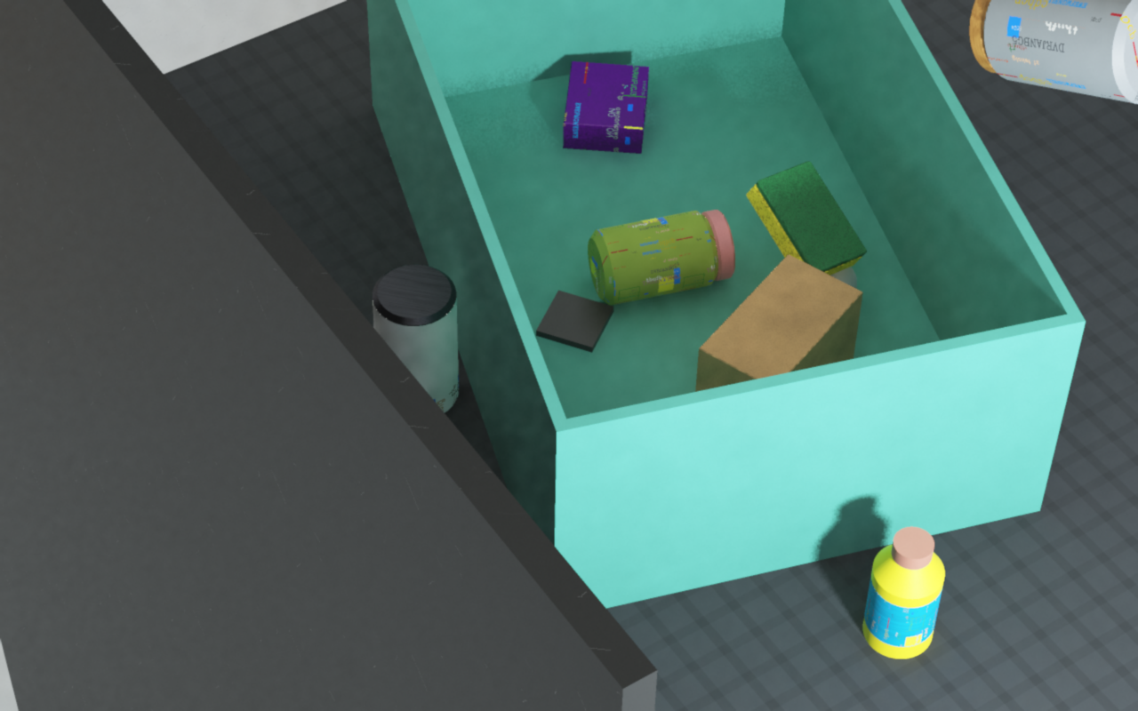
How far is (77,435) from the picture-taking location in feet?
6.649

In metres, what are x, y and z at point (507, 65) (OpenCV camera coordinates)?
(-0.056, -0.264, 2.338)

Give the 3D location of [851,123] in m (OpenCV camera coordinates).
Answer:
(0.248, -0.204, 2.263)

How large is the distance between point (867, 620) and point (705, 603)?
0.410ft

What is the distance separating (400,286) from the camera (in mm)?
2019

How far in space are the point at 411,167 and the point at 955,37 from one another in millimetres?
562

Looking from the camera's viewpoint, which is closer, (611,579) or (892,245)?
(611,579)

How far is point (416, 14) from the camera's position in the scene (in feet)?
7.426

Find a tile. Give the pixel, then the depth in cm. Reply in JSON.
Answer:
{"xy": [574, 321], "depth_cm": 215.1}

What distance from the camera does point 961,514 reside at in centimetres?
200.6

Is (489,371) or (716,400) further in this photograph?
(489,371)

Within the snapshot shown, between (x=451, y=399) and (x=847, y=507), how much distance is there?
34.2 cm

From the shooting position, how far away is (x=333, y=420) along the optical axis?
144.0 cm

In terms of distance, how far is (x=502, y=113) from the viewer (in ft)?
7.648

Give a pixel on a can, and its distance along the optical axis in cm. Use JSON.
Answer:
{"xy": [420, 326], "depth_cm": 199.9}

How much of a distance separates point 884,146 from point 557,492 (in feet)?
1.718

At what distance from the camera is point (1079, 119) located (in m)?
2.342

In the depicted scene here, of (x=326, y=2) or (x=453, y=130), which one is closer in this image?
(x=453, y=130)

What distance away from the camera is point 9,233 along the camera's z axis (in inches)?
76.35
